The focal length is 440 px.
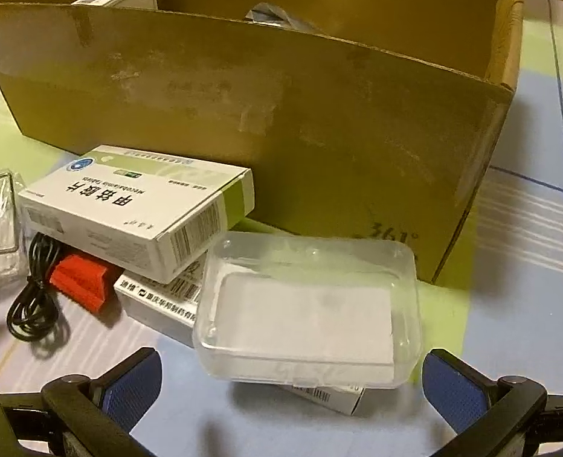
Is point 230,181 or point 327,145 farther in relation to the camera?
point 230,181

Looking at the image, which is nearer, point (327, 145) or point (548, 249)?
point (327, 145)

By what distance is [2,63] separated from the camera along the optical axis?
0.842ft

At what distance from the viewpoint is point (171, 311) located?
0.649 feet

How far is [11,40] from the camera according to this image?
232 mm

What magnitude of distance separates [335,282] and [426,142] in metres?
0.07

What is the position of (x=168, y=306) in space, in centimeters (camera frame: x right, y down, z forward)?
(-5.2, 3.5, 19.9)

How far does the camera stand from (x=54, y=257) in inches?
9.19

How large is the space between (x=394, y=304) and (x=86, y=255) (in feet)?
0.53

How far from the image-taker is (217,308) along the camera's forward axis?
0.17 metres

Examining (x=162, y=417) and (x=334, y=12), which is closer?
(x=162, y=417)

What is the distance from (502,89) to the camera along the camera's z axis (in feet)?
0.45

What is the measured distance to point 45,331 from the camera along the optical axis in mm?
203

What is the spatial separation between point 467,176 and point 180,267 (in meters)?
0.13

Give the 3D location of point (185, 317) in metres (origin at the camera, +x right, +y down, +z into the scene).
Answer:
(-0.043, 0.039, 0.196)

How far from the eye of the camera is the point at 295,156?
20.8 cm

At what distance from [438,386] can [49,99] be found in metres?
0.28

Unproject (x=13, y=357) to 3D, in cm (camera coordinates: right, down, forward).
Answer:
(-14.5, 6.8, 20.5)

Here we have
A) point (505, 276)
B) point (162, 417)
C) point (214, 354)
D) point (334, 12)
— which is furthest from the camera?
point (334, 12)

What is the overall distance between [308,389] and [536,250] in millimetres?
171

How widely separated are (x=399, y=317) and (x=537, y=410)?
0.319 feet

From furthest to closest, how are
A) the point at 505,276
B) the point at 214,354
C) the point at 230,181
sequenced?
the point at 505,276 → the point at 230,181 → the point at 214,354

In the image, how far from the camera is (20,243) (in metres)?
0.24
